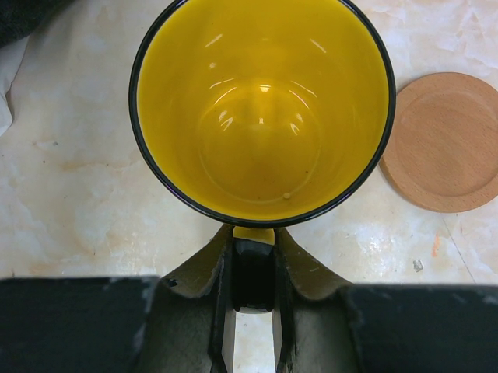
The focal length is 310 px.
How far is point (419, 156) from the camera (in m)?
0.192
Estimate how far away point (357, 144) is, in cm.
11.8
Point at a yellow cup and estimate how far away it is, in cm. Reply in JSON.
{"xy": [261, 99], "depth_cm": 16.0}
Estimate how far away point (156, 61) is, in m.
0.108
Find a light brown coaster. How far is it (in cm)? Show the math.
Location: (440, 161)
Endpoints: (439, 74), (439, 211)
Apparent size = 211 - 74 = 137 px
Physical size ≈ 8.9 cm
Depth = focal length * physical size / apparent size = 310 * 8.9 / 137 = 20.1 cm
